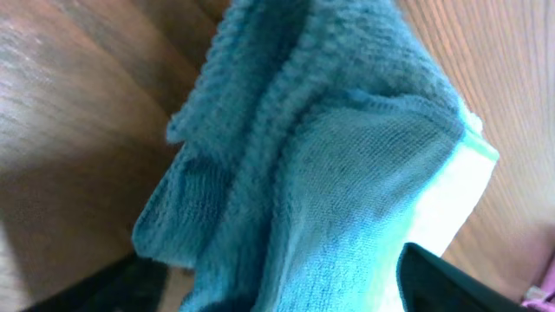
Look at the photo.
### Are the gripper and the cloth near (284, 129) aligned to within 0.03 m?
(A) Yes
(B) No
(B) No

